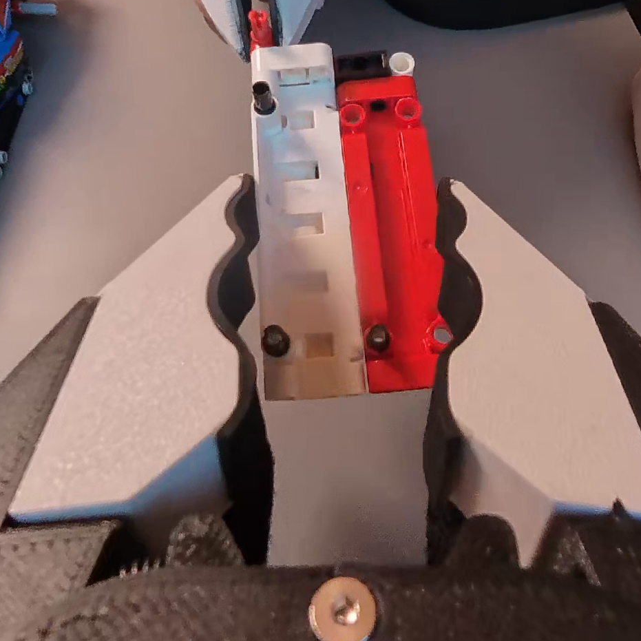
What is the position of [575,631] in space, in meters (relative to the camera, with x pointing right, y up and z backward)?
(0.023, -0.027, -0.053)

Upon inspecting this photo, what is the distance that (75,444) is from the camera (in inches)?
2.91

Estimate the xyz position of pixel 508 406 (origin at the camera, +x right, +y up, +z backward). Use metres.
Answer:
(0.026, -0.011, -0.076)

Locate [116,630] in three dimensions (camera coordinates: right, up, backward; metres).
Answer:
(-0.018, -0.026, -0.055)

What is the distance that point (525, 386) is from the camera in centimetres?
7.8

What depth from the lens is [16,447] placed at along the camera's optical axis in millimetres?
74

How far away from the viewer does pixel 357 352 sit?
140 mm

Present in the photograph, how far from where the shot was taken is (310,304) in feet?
0.467

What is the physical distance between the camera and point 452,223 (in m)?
0.114

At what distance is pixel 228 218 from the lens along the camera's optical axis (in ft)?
0.371

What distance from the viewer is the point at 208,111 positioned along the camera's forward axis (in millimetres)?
240

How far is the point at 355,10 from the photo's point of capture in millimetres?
279
